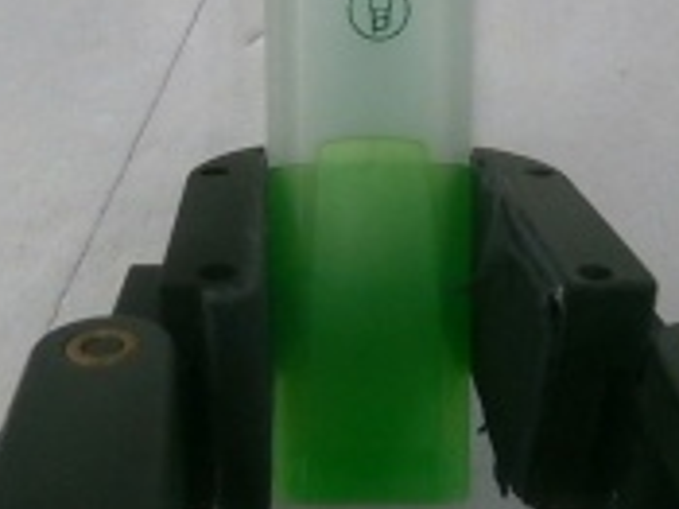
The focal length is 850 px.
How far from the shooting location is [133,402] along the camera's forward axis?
6.8cm

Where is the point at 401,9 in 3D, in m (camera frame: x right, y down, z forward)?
(0.007, -0.028, 0.098)

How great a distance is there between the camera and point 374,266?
0.308 feet

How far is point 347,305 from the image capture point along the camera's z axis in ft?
0.308

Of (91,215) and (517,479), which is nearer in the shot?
(517,479)

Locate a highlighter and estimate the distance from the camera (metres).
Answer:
(374, 130), 0.097 metres

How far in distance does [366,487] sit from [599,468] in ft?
0.084

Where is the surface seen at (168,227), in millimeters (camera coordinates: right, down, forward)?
(-22, -3, 110)

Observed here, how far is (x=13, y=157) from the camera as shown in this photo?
0.111 metres

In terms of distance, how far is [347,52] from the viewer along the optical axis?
0.097 metres

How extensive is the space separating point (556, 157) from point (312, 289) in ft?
0.126

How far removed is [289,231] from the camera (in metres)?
0.095

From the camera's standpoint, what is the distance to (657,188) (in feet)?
0.361

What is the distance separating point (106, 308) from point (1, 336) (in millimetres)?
14

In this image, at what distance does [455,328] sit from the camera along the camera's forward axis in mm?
96

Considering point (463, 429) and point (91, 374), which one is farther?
point (463, 429)

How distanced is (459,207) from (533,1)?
0.032 metres
